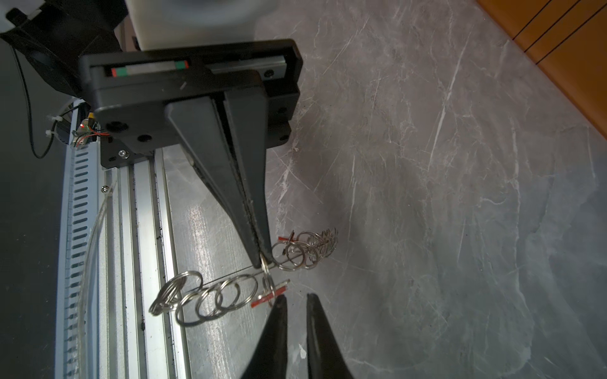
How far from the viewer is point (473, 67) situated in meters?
0.413

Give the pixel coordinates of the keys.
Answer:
(267, 297)

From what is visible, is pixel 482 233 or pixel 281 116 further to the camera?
pixel 482 233

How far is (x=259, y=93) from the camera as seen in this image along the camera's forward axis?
0.103 meters

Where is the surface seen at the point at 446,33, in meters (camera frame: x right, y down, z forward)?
(0.316, -0.294, 0.447)

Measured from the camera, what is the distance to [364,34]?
437 mm

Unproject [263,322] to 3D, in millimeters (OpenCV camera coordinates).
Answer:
(-39, 156, 252)

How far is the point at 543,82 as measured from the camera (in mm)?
406

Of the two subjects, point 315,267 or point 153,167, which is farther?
point 153,167

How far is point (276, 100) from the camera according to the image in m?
0.131

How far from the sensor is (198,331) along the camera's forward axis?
0.247 metres

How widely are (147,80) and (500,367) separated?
412 mm

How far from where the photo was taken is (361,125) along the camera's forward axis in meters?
0.356

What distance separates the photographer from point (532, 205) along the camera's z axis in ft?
1.037

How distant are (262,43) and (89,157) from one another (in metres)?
0.359

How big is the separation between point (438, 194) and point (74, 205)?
20.41 inches

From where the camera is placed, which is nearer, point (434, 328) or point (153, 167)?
point (434, 328)

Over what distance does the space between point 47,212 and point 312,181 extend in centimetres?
36.5
